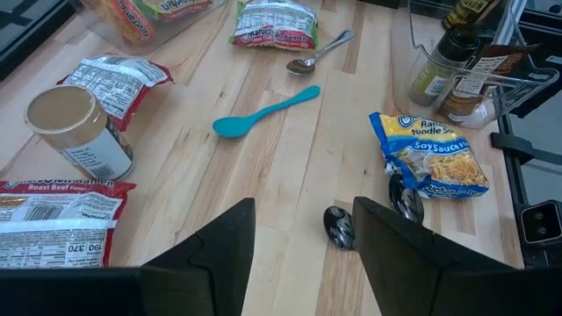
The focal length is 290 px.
If the white label at [100, 156] were pushed a little toward the left edge of the frame, would it get farther from the centre?
Answer:
yes
If a bug swapped left and right in a detector, which object would it wrongly call the left one, the white label at [100, 156] or the teal spoon at [231, 126]?
Answer:
the teal spoon
